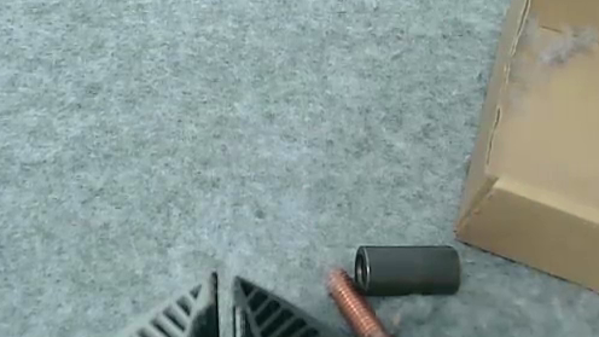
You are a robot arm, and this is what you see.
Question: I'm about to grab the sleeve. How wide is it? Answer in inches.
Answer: roughly 0.7 in

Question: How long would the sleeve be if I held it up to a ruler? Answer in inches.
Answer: Looks like 1.4 in.

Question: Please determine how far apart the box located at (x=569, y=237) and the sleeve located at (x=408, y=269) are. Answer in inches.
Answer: Straight line: 2.2 in.

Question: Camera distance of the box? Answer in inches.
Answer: About 7.4 in from the camera.

